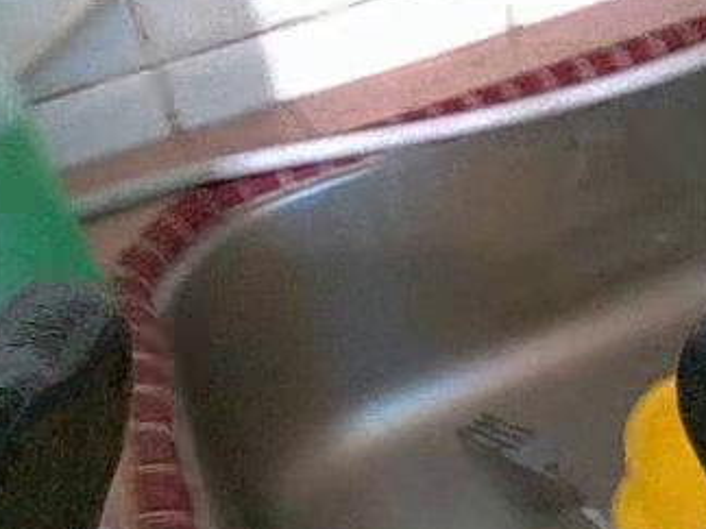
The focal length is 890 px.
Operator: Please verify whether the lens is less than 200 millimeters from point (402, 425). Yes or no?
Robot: no
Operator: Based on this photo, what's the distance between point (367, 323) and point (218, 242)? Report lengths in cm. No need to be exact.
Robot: ~9 centimeters
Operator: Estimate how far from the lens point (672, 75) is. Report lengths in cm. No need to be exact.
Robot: ~41 centimeters
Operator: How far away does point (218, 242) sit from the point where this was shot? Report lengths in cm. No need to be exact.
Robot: ~37 centimeters
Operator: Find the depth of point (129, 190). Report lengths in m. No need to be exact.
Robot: ~0.38 meters
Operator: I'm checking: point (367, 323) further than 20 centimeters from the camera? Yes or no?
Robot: yes
